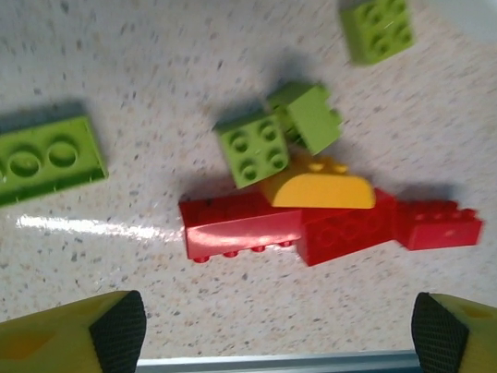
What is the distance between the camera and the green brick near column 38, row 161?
0.16 metres
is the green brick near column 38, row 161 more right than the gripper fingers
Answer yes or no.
No
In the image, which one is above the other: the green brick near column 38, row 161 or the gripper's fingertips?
The green brick near column 38, row 161
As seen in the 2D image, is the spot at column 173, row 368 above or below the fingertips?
Below
